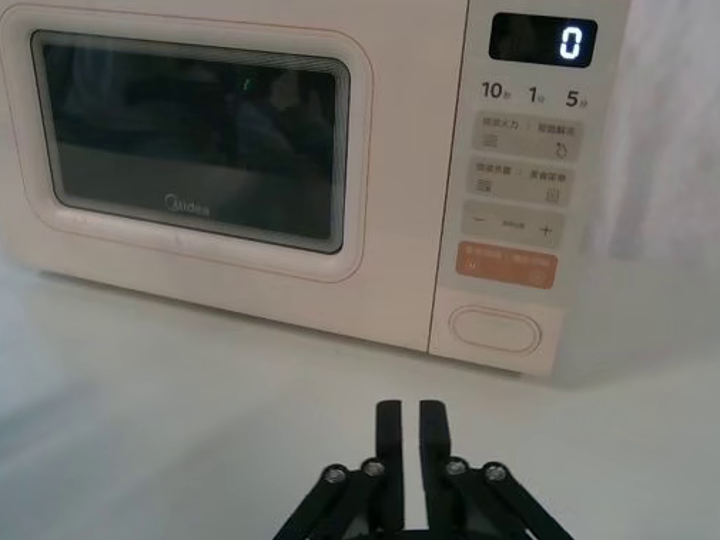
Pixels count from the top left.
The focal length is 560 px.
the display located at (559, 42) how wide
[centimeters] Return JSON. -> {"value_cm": 2.3}
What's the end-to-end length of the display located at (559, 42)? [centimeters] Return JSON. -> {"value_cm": 5.3}
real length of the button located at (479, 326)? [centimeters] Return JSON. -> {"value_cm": 5.7}
